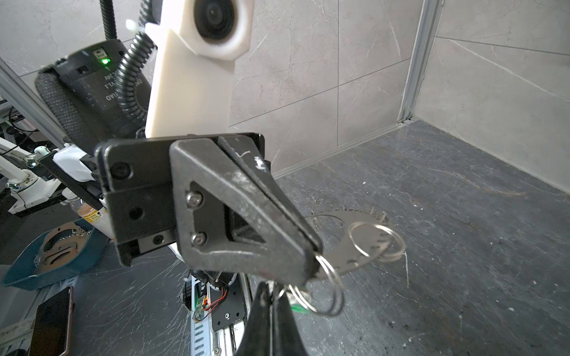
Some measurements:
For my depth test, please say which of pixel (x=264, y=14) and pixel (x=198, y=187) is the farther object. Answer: For pixel (x=264, y=14) versus pixel (x=198, y=187), the deeper object is pixel (x=264, y=14).
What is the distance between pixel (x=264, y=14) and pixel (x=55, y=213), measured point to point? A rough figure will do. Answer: The distance from pixel (x=264, y=14) to pixel (x=55, y=213) is 111 centimetres.
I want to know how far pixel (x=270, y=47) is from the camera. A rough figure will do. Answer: From the lens, pixel (x=270, y=47) is about 52 centimetres away.
